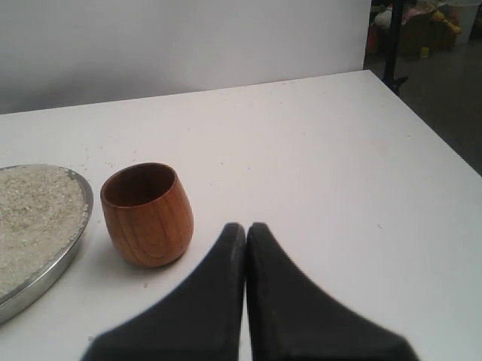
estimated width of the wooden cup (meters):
0.073
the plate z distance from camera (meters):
0.326
